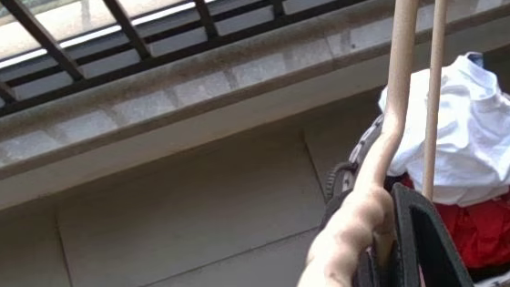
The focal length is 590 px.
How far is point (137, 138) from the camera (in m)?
1.29
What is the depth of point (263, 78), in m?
1.19
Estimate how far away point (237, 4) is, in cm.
113.1
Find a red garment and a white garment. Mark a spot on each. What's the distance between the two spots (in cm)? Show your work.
Red garment: at (502, 226), depth ~ 98.8 cm
White garment: at (470, 131), depth ~ 92.9 cm
Gap across the image ~ 16.4 cm
Depth gap = 98.8 - 92.9 = 5.9 cm
Straight-line distance = sqrt(gap across the image**2 + depth gap**2) = sqrt(16.4**2 + 5.9**2) = 17.4 cm
